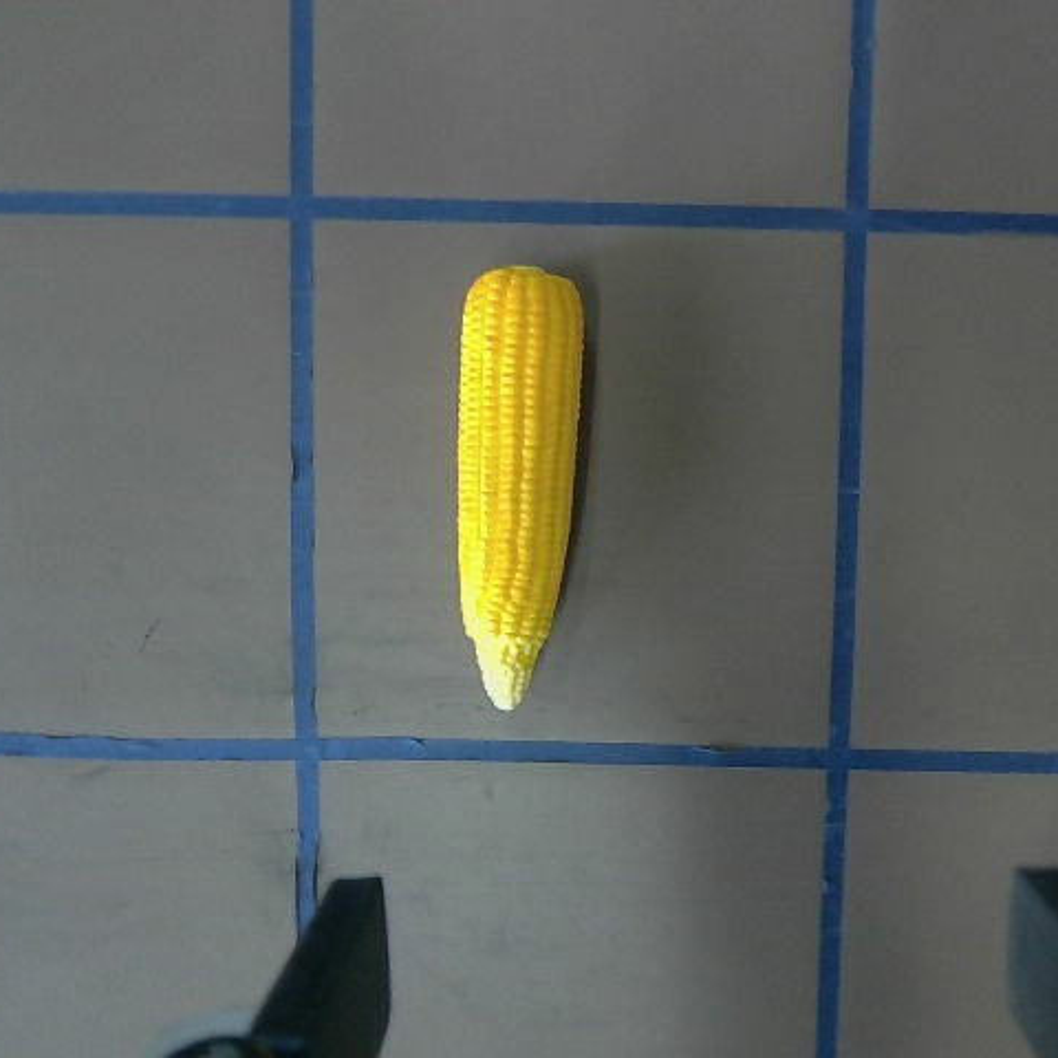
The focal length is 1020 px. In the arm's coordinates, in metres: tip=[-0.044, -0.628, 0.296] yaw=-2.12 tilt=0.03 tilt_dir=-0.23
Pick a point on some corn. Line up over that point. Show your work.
Corn: pixel (523, 318)
Where the gripper would land: (644, 608)
Error right in the image: about -0.048 m
Error up in the image: about 0.123 m
Image right, in the arm's axes = (cos(yaw), sin(yaw)) = (cos(-2.12), sin(-2.12)) = (-0.522, -0.853)
Image up, in the arm's axes = (-sin(yaw), cos(yaw)) = (0.853, -0.522)
Move = error right * image right + error up * image up = -0.048 * (-0.522, -0.853) + 0.123 * (0.853, -0.522) = (0.130, -0.023) m
Goal = tip + move = (-0.044, -0.628) + (0.130, -0.023) = (0.086, -0.651) m
Distance to move = sqrt(0.130^2 + (-0.023)^2) = 0.132 m
Lined up already (within 0.02 m)? 0.132 >= 0.02, so no
